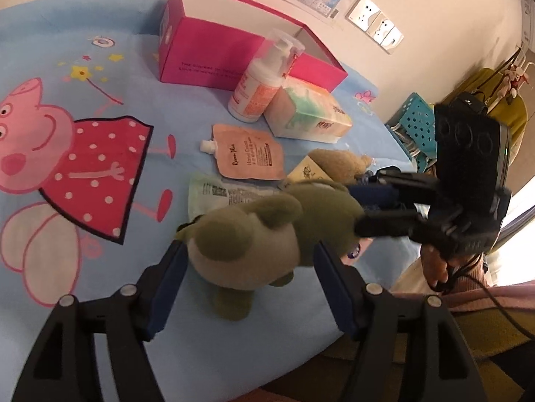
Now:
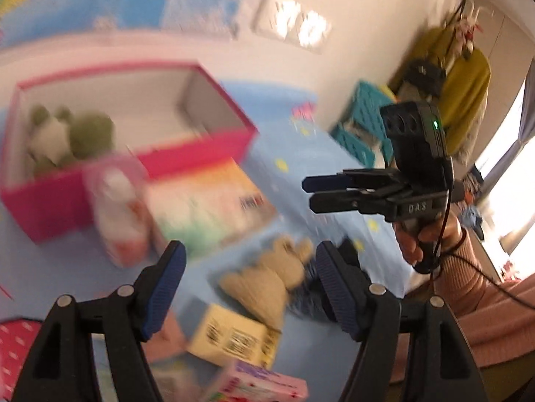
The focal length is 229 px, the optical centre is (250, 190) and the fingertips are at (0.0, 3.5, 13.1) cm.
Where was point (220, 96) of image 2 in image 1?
[320, 47]
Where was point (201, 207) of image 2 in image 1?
[311, 95]
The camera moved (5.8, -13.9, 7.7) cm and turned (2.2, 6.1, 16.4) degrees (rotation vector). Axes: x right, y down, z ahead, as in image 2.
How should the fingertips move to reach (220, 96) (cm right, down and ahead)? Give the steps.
Same point in image 1: (320, 47)
Lens distortion: too large to triangulate
Depth ≈ 29.4 cm
Right of the camera ≈ -4.1 cm
Down from the camera ≈ -12.9 cm
From the fingertips = (right, down, depth) - fingertips = (-4.1, -12.9, 29.4) - (0.0, 3.5, 13.1) = (-4.1, -16.4, 16.3) cm
Between the fingers? no
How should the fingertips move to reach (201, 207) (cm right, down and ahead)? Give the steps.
Same point in image 1: (311, 95)
Lens distortion: too large to triangulate
Depth ≈ 19.9 cm
Right of the camera = (x - centre x) × depth / focal length = (201 - 250) × 19.9 / 229 = -4.3 cm
Down from the camera = (y - centre y) × depth / focal length = (207 - 190) × 19.9 / 229 = 1.5 cm
From the fingertips = (right, down, depth) - fingertips = (-4.3, 1.5, 19.9) - (0.0, 3.5, 13.1) = (-4.3, -2.0, 6.8) cm
Between the fingers? no
